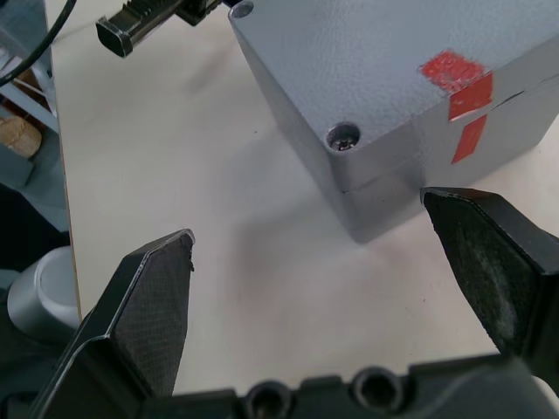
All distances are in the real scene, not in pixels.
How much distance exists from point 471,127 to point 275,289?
0.251 ft

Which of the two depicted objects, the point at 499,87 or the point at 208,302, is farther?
the point at 208,302

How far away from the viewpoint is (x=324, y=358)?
10.4 cm

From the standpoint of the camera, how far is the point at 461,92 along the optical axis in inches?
2.85

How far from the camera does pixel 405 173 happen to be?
8.9 cm

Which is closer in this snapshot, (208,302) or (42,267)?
(208,302)

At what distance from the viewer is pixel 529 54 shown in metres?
0.072

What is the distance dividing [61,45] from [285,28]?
8.24 inches

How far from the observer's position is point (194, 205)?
0.142m

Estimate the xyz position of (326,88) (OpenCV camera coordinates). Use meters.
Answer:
(0.011, -0.027, 0.079)

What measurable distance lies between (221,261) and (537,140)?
0.388 feet

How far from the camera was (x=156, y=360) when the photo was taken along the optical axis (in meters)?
0.070

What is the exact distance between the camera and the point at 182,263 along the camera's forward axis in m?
0.094

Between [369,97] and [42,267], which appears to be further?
[42,267]

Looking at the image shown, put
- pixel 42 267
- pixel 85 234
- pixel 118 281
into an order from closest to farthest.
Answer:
pixel 118 281, pixel 85 234, pixel 42 267

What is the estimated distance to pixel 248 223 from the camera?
0.133 meters

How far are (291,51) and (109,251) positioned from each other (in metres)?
0.109

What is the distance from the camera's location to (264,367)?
107mm

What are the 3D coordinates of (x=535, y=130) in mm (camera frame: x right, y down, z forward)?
(81, -24, 107)

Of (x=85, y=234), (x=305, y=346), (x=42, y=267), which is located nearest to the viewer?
(x=305, y=346)

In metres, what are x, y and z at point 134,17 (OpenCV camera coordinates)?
(-0.057, -0.074, 0.132)

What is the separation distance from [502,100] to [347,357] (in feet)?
0.268

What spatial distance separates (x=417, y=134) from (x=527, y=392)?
5.3 cm
